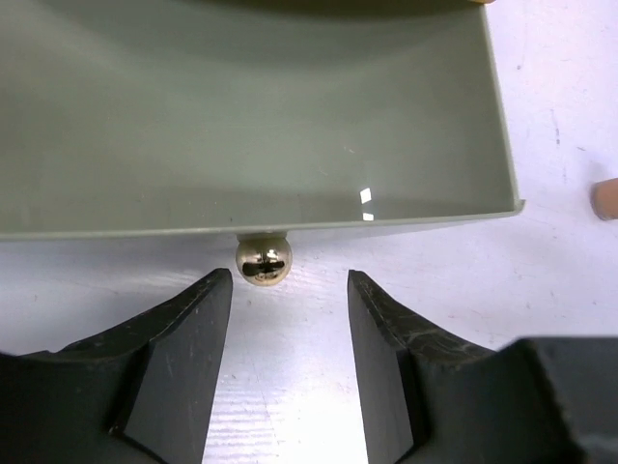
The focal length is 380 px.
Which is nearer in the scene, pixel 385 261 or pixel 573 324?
pixel 385 261

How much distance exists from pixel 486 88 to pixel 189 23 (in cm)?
14.7

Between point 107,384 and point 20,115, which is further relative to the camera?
point 20,115

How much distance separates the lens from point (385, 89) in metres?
0.200

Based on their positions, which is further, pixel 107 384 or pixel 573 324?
pixel 573 324

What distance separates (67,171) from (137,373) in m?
0.144

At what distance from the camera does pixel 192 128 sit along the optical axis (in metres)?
0.204

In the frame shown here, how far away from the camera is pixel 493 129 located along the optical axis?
6.62 inches

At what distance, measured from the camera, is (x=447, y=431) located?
5.7 cm

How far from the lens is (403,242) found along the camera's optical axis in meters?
0.252

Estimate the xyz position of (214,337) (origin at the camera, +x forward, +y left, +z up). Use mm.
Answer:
(128, 29, -34)

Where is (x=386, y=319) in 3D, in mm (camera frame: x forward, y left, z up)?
(93, -21, -21)

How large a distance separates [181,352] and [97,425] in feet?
0.111

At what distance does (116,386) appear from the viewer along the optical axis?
62 millimetres

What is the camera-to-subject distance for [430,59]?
18.7 centimetres

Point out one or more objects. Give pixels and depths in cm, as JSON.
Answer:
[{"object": "drawer", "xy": [290, 145], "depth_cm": 21.9}]

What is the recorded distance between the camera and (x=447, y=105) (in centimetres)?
18.2

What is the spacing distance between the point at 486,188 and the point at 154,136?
0.164 meters
